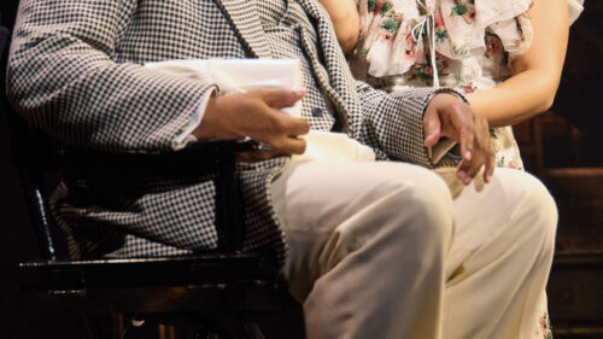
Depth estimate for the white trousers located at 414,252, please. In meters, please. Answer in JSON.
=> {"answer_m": 1.611}
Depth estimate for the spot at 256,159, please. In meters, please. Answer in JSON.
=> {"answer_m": 1.732}
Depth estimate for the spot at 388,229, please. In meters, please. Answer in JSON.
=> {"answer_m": 1.621}
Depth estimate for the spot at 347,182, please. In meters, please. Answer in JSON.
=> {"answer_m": 1.673}
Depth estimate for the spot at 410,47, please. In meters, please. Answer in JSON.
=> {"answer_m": 2.326}
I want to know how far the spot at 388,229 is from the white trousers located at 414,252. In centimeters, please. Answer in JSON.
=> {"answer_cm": 4.4}
